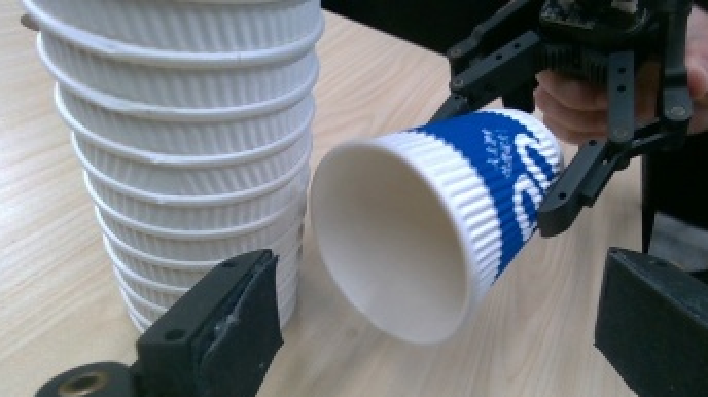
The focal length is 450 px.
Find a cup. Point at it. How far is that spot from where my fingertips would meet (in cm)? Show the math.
Where the fingertips would meet: at (435, 272), depth: about 11.2 cm
Cup: at (427, 175), depth: about 13.0 cm
Forward = object depth - fingertip depth = 13.0 - 11.2 = 1.8 cm
Right of the fingertips: about -0.1 cm
Down from the fingertips: about -2.7 cm
Straight-line distance = sqrt(forward^2 + right^2 + down^2) = sqrt(1.8^2 + (-0.1)^2 + (-2.7)^2) = 3.2 cm
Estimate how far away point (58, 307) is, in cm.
19.8
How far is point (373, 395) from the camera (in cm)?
20.2
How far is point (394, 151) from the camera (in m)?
0.14
